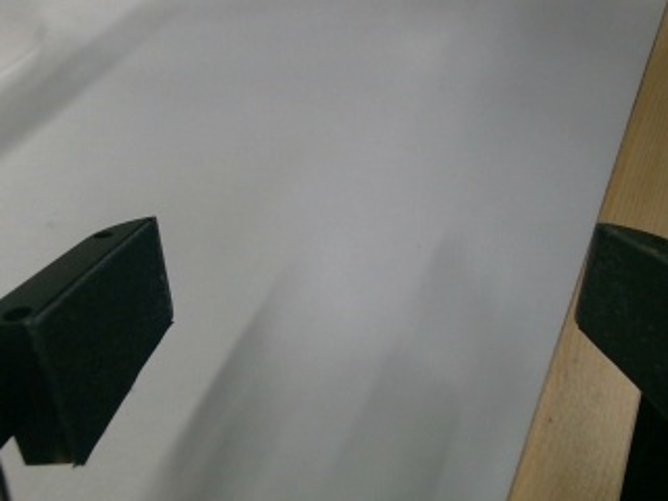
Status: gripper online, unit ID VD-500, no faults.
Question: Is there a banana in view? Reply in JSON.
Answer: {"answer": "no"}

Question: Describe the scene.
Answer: Two dark gripper fingers reach in from the left and right edges, wide apart, over a smooth pale grey-white surface. Soft shadows fall across the surface, and a strip of light brown wood runs along the right side.

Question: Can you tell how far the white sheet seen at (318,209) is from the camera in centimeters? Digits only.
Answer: 15.6

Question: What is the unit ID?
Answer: The unit ID is VD-500.

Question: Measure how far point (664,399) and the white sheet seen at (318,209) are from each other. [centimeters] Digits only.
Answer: 10.9

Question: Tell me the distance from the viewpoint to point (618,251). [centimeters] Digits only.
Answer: 8.4

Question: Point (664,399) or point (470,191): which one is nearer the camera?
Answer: point (664,399)

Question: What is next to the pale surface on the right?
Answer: A strip of light wood

